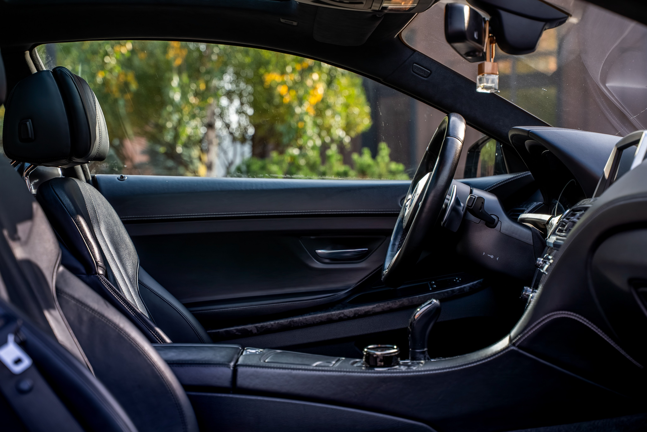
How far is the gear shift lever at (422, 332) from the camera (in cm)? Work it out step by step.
Edges: (431, 299), (417, 360)
True size ≈ 10.9 cm
Size in the image = √((431 − 417)² + (360 − 299)²) = 63 px
Focal length ≈ 1090 px
Distance from the camera = focal length × true size ÷ size in the image = 1090 × 10.9 ÷ 63 = 188.6 cm
